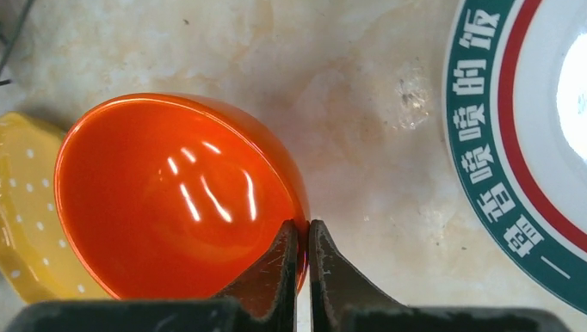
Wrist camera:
Question: Find the depth of the orange-red bowl at (169, 212). No need to be exact.
Answer: 19 cm

Question: camera distance: the spot at (435, 147) less than the spot at (300, 124)? Return a boolean.
Answer: true

Question: I'd like to know which is nearer the camera: the spot at (89, 69) or the spot at (58, 181).
Answer: the spot at (58, 181)

Question: Camera-to-spot at (491, 228) range? No need to be exact.
Answer: 15 cm

Question: Of the two, the spot at (452, 202) and the spot at (554, 203), which is closest to the camera?
Answer: the spot at (554, 203)

